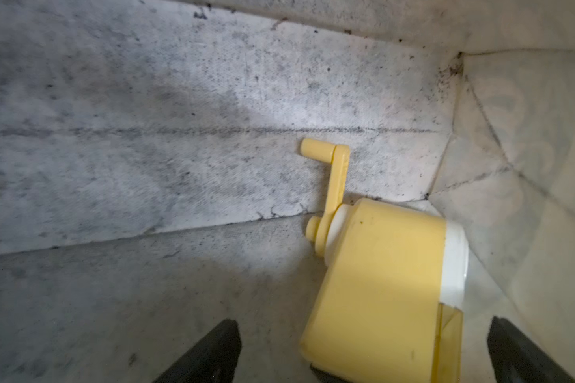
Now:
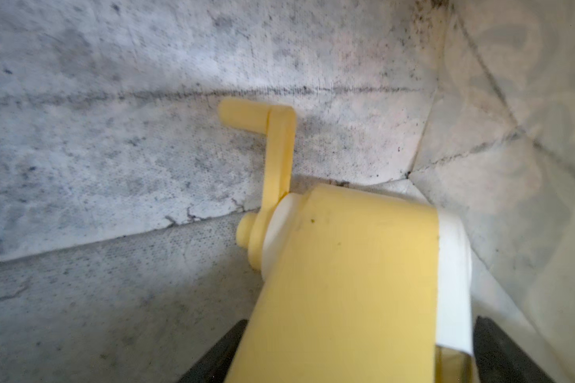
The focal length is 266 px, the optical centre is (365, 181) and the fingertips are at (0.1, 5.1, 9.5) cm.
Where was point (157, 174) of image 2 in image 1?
[256, 182]
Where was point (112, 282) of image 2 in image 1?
[226, 254]
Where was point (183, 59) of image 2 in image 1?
[287, 108]
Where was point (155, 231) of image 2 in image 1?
[251, 222]
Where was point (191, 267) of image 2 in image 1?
[274, 250]
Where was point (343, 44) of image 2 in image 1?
[387, 99]
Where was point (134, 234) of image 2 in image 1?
[237, 222]
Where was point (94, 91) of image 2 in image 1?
[234, 126]
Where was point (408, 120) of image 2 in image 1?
[429, 153]
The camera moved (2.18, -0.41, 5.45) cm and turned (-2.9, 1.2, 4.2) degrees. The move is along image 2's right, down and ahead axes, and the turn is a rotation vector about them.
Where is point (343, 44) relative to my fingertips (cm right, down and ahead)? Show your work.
In image 1: (387, 99)
Lens distortion: small
Corrected for the turn = (387, 99) rotated by (2.9, -1.2, -4.2) degrees = (375, 83)
Parallax in y = 83 - 44 = 39 px
Pixels from centre = 83 - 181 = -98 px
Depth = (focal length * move down - pixels from centre * move ahead) / parallax = (266 * (-0.41) - (-98) * 5.45) / 39 = (-109.06 - (-534.1)) / 39 = 425.04 / 39 = 10.9 cm
Right of the camera ~ -0.9 cm
Down from the camera ~ -5.3 cm
Offset = (right, down, depth) - fingertips = (-0.9, -5.3, 10.9) - (0.1, 5.1, 9.5) = (-1.0, -10.4, 1.4) cm
Would closing now pinch that exact spot? no
